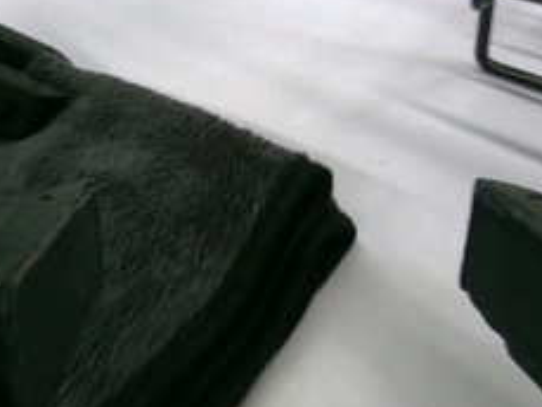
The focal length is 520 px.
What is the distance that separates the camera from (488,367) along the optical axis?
0.131m

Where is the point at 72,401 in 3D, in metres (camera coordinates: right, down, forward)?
(-0.046, 0.046, 0.119)

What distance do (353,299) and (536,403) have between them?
4.8cm

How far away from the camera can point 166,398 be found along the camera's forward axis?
122 millimetres

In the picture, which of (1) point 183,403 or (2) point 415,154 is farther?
(2) point 415,154

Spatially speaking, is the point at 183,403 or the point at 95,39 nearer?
the point at 183,403

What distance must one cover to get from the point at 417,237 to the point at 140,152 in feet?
0.292

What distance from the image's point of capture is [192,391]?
0.417ft

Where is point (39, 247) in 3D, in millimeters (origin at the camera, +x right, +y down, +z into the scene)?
(-32, 6, 69)

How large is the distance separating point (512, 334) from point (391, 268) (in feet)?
0.202

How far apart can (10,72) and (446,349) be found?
167 mm

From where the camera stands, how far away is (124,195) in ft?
0.503

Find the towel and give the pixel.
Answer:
(173,176)

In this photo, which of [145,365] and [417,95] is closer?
[145,365]

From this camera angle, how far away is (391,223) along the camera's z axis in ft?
0.511

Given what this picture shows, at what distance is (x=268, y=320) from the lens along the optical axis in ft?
0.445

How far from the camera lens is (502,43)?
0.184 m

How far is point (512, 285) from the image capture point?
86 millimetres
